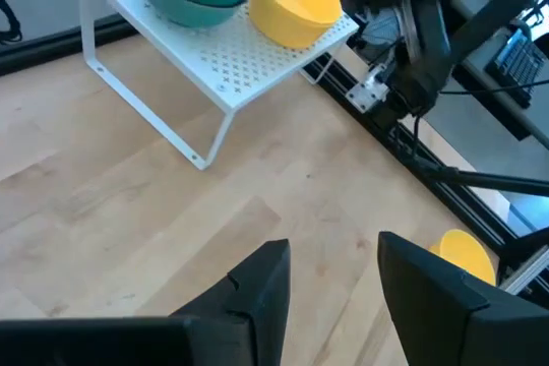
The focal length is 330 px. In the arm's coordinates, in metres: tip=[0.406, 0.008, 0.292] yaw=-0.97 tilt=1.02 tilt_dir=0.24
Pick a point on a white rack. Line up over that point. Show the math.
White rack: at (227, 61)
Spot straight below the gripper: (166, 347)
Gap right in the image ≈ -0.019 m, ignoring height (the point only appears right of the landing spot because of the viewpoint)
Gap up in the image ≈ 0.261 m
Image right, in the arm's axes = (cos(yaw), sin(yaw)) = (cos(-0.97), sin(-0.97)) = (0.565, -0.825)
Image up, in the arm's axes = (-sin(yaw), cos(yaw)) = (0.825, 0.565)
Move = gap right · image right + gap up · image up = -0.019 · (0.565, -0.825) + 0.261 · (0.825, 0.565) = (0.205, 0.163) m
Goal = tip + move = (0.406, 0.008) + (0.205, 0.163) = (0.611, 0.171) m
Length of the move = √(0.205² + 0.163²) = 0.262 m
Lined up to begin with (within 0.02 m)? 0.262 ≥ 0.02, so no
